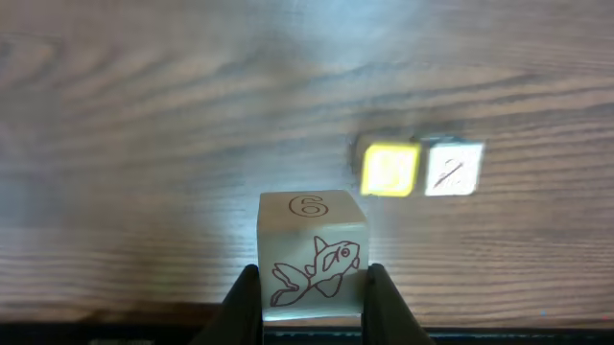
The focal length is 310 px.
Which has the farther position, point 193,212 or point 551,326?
point 551,326

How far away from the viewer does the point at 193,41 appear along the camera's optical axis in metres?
0.182

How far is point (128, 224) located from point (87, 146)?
5.9cm

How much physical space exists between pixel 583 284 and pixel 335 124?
24.4cm

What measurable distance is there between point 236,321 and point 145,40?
17.8cm

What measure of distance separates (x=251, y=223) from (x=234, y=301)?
0.152 m

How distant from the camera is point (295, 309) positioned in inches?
3.55

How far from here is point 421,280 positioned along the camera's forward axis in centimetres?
24.2

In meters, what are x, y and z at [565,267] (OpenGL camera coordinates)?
(0.204, -0.075, -0.244)

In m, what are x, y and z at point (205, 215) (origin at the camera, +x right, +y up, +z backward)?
(-0.071, -0.029, -0.217)

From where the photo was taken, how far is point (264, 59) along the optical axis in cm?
18.7

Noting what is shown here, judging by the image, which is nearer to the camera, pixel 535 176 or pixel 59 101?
pixel 59 101

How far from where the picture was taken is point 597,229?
0.234 metres

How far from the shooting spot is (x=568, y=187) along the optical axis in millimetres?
222

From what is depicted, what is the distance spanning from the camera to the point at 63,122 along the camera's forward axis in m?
0.193

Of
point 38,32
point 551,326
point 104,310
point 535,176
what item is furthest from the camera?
point 551,326

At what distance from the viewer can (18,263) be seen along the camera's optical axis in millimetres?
224

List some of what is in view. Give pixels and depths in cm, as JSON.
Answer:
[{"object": "fish block", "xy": [312, 251], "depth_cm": 8.6}]
